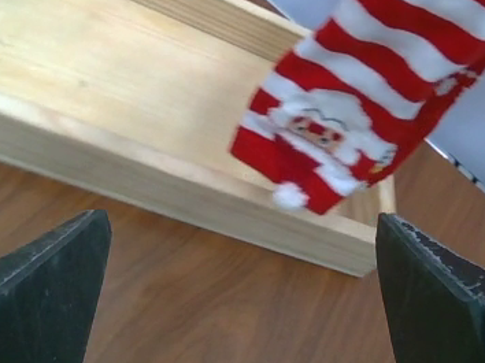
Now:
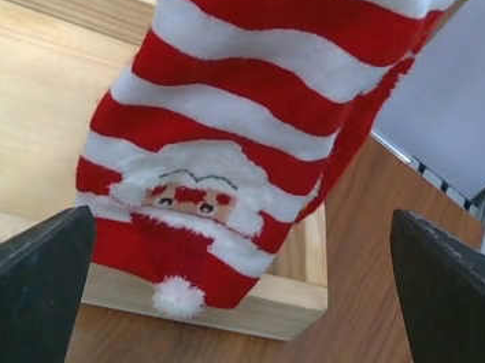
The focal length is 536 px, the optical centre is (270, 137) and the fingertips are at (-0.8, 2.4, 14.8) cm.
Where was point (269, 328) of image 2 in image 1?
[348, 263]
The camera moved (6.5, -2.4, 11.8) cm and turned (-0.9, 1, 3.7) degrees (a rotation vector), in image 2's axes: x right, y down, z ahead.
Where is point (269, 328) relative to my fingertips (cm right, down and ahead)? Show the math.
Same point in image 1: (348, 263)
Lens distortion: small
Without the rotation = (348, 263) rotated by (0.9, -1, -3.7) degrees = (346, 249)
Disparity in y = 249 - 328 = -79 px
Pixels from centre = 249 - 137 = 112 px
Depth = (focal length · move down - pixels from centre · move ahead) / disparity = (536 · (-2.4) - 112 · 11.8) / (-79) = (-1286.4 - 1321.6) / (-79) = -2608 / (-79) = 33.0 cm
Right of the camera = (x - centre x) · depth / focal length = (269 - 270) · 33.0 / 536 = -0.1 cm
Down from the camera = (y - centre y) · depth / focal length = (328 - 137) · 33.0 / 536 = 11.8 cm
From the fingertips = (right, down, depth) - fingertips = (-0.1, 11.8, 33.0) - (-0.8, 2.4, 14.8) = (0.7, 9.4, 18.2) cm
Between the fingers? no
